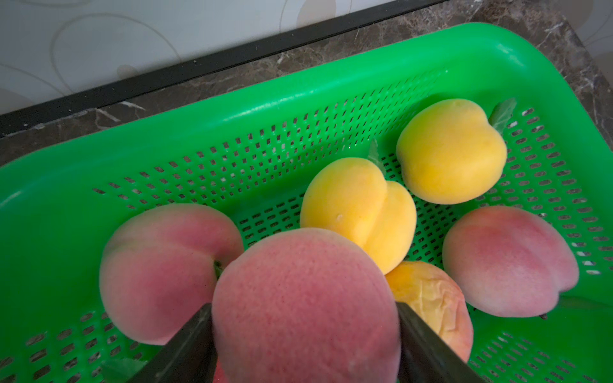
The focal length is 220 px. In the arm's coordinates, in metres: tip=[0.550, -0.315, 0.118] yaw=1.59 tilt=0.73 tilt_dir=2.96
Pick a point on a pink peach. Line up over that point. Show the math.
Pink peach: at (305, 309)
Where the gripper would land: (304, 312)
Offset right in the image ≈ -0.005 m
Offset up in the image ≈ 0.008 m
Image right, in the arm's axes = (cos(yaw), sin(yaw)) = (cos(1.59), sin(1.59)) = (-0.019, 1.000)
Image up, in the arm's axes = (-sin(yaw), cos(yaw)) = (-1.000, -0.019)
Move = offset right × image right + offset up × image up = -0.005 × (-0.019, 1.000) + 0.008 × (-1.000, -0.019) = (-0.008, -0.005) m
New position = tip + move = (0.550, -0.315) + (-0.008, -0.005) = (0.542, -0.320) m
Length of the move = √((-0.008)² + (-0.005)²) = 0.009 m
Lined up already (within 0.02 m)? 0.009 < 0.02, so yes
